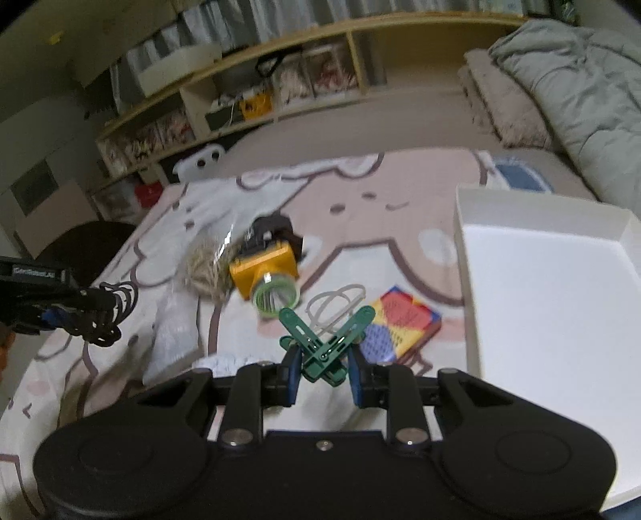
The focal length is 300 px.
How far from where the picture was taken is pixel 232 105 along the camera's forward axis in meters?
1.03

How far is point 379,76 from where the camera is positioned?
39.94 inches

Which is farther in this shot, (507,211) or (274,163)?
(274,163)

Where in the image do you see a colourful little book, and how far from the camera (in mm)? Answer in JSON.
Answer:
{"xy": [401, 316], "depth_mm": 256}

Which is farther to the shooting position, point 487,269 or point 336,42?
point 336,42

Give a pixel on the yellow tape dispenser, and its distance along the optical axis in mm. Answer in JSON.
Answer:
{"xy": [267, 270], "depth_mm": 306}

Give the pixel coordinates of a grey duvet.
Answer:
[569, 80]

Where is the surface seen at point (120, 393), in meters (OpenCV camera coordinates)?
(-0.231, 0.130, 0.255)

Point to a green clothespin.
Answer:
[329,346]

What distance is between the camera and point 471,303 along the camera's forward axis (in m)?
0.20

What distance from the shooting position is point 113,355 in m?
0.30

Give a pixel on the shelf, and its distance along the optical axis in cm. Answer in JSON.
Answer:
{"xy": [281, 60], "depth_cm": 85.8}

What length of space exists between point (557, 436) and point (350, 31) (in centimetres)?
106.2

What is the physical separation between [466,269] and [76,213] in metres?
1.94

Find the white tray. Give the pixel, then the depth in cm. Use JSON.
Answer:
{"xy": [541, 288], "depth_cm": 24.0}

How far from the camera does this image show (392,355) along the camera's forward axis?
0.23m

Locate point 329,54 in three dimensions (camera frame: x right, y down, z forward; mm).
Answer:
(6, -792, 842)

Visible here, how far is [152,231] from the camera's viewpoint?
0.52 meters

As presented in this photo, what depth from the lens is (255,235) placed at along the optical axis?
35.7cm

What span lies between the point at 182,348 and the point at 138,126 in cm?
154.4

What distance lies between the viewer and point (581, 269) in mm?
242

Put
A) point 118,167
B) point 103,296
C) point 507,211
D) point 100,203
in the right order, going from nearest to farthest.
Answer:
1. point 103,296
2. point 507,211
3. point 118,167
4. point 100,203

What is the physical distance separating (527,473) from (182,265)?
40.1cm
